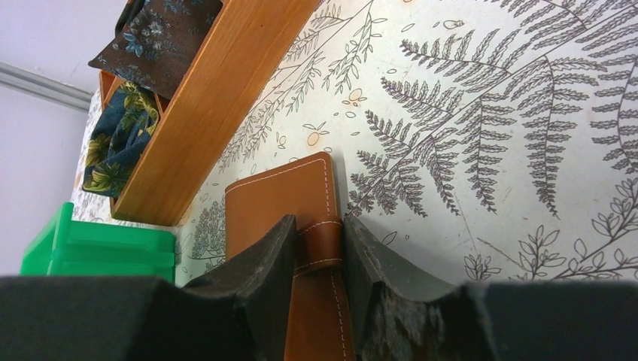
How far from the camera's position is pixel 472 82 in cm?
13.0

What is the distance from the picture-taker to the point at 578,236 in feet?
0.32

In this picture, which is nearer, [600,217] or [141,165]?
[600,217]

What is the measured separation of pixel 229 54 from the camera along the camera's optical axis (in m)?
0.20

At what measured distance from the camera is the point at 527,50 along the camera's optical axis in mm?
118

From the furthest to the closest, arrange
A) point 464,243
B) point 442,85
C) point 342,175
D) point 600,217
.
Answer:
point 342,175 > point 442,85 > point 464,243 > point 600,217

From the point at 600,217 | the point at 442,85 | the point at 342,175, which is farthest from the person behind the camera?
the point at 342,175

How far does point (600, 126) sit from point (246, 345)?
0.386 ft

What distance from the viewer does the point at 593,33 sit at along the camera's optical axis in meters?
0.11

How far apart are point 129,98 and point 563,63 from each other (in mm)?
287

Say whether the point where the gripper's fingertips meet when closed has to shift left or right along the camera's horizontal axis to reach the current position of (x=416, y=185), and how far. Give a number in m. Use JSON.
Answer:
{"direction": "right", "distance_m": 0.040}

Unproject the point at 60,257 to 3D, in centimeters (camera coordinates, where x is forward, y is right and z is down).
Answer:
(20.0, -16.3, 4.6)

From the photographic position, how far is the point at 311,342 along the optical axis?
0.14 meters

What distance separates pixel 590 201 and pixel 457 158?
0.144 feet

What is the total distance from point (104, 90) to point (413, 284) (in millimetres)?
412

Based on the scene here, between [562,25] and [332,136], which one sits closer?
[562,25]

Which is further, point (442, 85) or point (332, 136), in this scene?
point (332, 136)

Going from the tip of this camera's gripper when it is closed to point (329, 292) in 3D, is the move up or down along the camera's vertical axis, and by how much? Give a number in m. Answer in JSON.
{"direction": "down", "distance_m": 0.029}

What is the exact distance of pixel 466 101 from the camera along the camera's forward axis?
0.426 ft

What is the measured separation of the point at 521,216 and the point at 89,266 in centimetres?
24.6

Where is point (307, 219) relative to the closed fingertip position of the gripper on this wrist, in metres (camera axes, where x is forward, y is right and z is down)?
(0.003, -0.006, -0.002)

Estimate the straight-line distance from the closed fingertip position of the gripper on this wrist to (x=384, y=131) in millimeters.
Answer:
53

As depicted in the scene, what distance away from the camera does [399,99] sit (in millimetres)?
151

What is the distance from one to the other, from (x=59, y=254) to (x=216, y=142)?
12.0cm

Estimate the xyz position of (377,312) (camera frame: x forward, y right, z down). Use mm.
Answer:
(69, 12, 27)

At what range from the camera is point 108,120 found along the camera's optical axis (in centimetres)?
26.9

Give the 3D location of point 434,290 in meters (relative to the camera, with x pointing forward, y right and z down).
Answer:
(0.069, 0.024, 0.023)
